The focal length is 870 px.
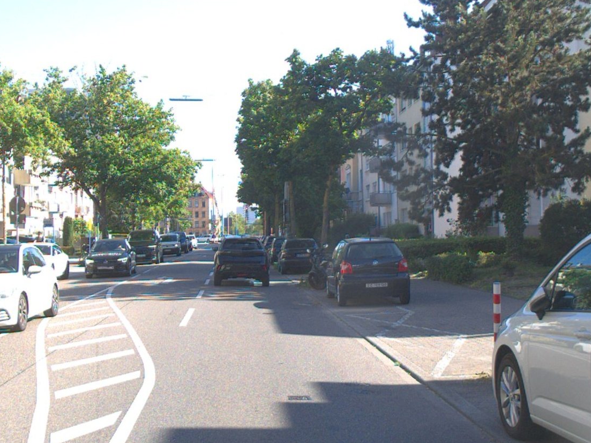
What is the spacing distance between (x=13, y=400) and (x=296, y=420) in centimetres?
274

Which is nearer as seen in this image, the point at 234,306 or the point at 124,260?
the point at 234,306

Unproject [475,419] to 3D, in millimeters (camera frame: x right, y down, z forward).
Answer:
(1546, 1625, 7522)

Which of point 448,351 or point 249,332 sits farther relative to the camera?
point 249,332

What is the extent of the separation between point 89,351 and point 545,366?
7.03m

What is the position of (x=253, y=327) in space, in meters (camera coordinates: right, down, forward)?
(-0.72, 1.72, 14.78)

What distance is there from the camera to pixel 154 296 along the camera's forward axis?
21.8m

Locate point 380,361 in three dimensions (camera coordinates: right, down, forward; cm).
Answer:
(106, 168, 1089)

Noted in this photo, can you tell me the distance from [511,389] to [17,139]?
26068mm

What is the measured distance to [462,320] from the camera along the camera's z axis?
15.3 meters

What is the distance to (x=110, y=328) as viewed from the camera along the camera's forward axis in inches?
564

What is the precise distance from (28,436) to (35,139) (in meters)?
23.8

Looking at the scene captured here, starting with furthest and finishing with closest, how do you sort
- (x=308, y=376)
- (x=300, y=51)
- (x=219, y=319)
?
1. (x=300, y=51)
2. (x=219, y=319)
3. (x=308, y=376)

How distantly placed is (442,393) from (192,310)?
9813 mm

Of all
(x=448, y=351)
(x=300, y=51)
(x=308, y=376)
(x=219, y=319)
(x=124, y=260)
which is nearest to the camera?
(x=308, y=376)

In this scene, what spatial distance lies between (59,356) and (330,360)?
3.45 metres

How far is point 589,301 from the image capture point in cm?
572

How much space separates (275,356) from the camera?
11.2 meters

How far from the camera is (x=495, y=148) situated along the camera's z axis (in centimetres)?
2748

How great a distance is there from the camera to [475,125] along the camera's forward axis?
29410 mm

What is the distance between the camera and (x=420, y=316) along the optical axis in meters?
16.3

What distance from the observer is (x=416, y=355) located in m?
11.2

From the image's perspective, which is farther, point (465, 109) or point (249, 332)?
point (465, 109)
